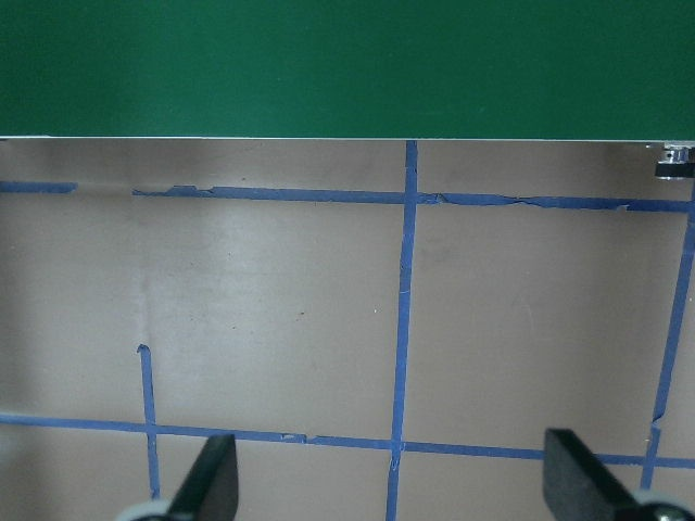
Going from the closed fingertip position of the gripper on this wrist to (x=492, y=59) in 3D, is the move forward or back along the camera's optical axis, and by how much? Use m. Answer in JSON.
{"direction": "forward", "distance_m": 0.183}

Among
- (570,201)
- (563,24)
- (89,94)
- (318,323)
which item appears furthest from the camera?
(318,323)

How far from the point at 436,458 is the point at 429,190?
260 millimetres

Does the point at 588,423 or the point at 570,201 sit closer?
the point at 570,201

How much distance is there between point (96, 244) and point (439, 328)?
32.8 cm

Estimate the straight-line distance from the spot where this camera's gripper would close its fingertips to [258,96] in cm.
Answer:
27.5

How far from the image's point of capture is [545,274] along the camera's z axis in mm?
445

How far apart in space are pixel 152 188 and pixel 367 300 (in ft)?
0.719

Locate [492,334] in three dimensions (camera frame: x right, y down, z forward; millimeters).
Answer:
(130, 68, 461)

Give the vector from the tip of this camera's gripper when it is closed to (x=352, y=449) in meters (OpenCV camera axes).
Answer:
(-0.009, 0.129, 0.337)

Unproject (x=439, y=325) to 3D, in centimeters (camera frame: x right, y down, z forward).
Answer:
(8.2, 5.9, 46.3)

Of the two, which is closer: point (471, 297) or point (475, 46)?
point (475, 46)

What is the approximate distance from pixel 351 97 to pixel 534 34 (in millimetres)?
130

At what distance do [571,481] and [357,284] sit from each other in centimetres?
33.9

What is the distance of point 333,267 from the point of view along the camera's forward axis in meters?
0.459

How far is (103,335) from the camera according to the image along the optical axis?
49.1cm

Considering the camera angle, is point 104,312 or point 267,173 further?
point 104,312

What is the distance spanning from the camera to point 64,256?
1.563 ft

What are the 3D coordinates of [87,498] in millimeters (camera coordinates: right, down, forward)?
(-279, 254, 534)

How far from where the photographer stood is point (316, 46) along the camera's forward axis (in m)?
0.350

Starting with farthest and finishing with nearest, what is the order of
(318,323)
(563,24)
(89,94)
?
(318,323) > (89,94) > (563,24)

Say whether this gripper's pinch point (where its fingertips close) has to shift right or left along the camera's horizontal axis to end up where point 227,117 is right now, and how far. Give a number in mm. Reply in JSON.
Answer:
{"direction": "left", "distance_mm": 99}

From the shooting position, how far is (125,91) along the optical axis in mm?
364

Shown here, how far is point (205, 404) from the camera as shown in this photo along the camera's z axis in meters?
0.499

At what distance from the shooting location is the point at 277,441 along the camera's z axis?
0.501 metres

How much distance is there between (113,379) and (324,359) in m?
0.212

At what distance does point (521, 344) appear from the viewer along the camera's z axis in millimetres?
461
